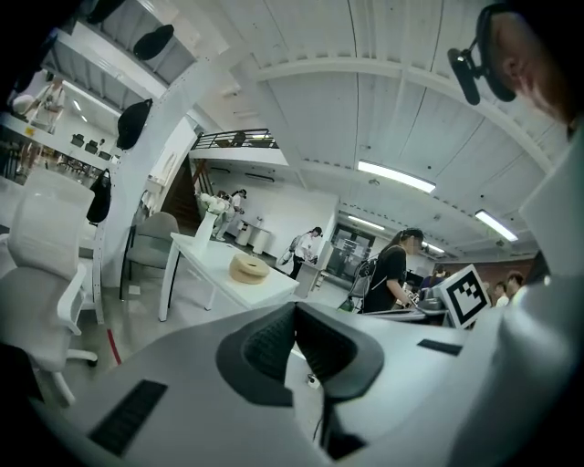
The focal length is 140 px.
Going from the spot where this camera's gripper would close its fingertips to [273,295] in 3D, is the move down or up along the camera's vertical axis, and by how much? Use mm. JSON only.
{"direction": "down", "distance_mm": 241}

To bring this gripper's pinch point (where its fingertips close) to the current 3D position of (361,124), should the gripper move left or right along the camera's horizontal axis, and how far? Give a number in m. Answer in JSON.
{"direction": "right", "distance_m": 0.965}

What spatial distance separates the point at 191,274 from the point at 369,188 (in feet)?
12.898

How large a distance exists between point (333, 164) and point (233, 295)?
306.9cm

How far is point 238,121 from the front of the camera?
14.045 ft

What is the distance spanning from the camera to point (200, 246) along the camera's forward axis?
0.751 meters

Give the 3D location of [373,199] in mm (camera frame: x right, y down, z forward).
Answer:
(2181, -938, 3327)

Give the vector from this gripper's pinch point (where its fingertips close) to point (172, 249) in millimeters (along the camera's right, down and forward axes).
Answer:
(-852, 55, 671)

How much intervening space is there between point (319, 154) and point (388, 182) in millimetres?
1550

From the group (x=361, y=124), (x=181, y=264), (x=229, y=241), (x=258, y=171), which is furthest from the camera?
(x=258, y=171)

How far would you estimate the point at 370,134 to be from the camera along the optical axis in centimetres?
159.9

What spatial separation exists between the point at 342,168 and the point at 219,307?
127.76 inches

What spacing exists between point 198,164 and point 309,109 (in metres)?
5.079

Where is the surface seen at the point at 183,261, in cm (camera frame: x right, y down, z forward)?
(-179.5, 45.2, 190.9)

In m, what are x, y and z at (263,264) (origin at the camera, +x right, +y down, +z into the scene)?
(-0.167, 0.172, 0.767)

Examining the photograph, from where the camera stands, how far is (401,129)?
123.1 cm

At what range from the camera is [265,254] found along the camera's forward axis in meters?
4.193

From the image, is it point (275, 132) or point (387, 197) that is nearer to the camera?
point (275, 132)

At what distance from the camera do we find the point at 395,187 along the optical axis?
243.9 centimetres

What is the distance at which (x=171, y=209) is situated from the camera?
2.929 metres

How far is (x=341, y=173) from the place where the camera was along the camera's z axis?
2687 millimetres

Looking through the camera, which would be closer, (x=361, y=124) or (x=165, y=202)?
(x=361, y=124)

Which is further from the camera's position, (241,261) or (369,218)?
(369,218)

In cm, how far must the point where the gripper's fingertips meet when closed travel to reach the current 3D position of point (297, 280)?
291.4

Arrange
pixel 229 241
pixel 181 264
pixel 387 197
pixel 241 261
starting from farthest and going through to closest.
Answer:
pixel 229 241, pixel 387 197, pixel 181 264, pixel 241 261

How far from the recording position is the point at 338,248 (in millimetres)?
5175

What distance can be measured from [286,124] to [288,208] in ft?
8.035
